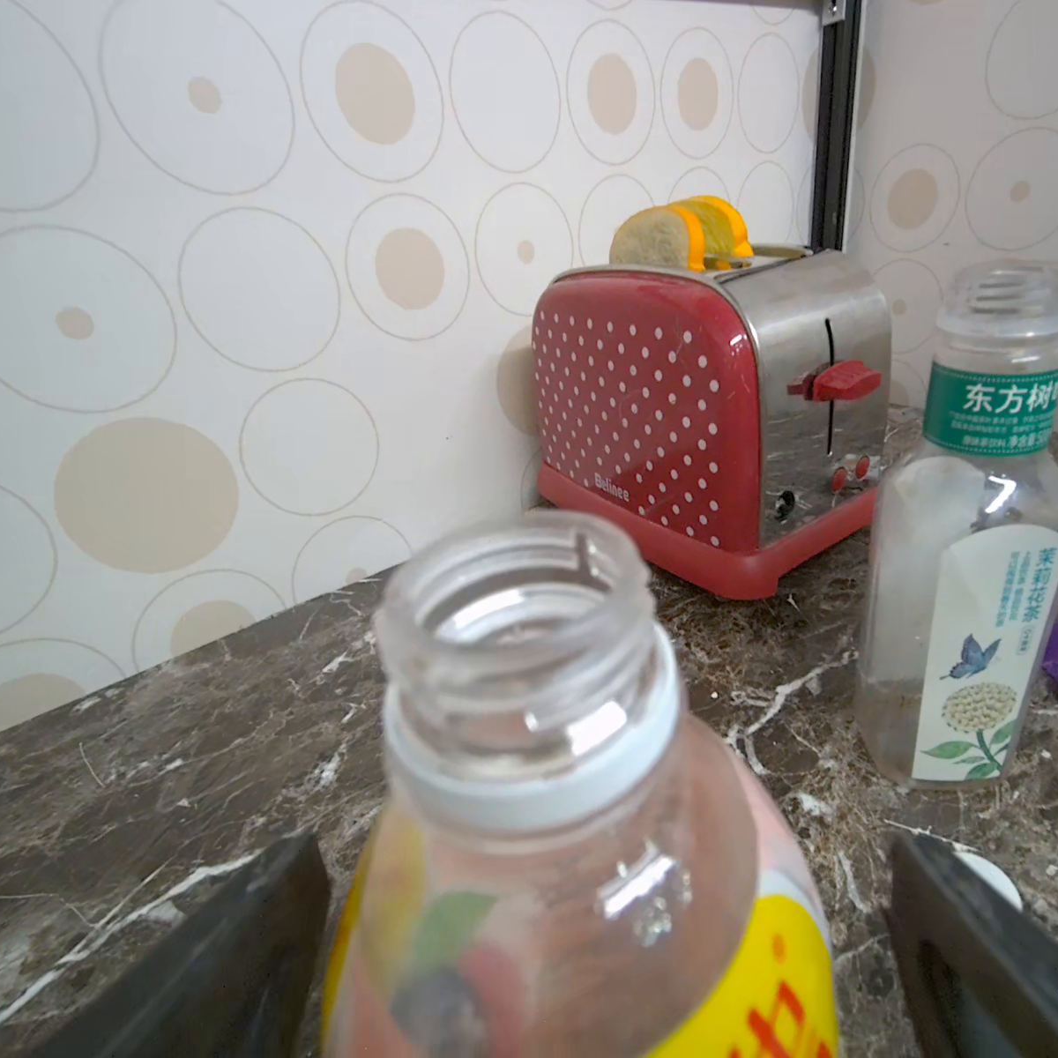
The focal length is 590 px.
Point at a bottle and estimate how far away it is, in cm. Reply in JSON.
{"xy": [976, 512], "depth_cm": 21.1}
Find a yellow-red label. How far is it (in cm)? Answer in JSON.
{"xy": [764, 1016], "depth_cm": 5.9}
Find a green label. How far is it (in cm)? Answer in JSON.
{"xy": [988, 413], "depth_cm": 20.3}
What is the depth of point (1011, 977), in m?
0.067
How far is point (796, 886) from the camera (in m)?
0.070
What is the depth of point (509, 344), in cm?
56.1
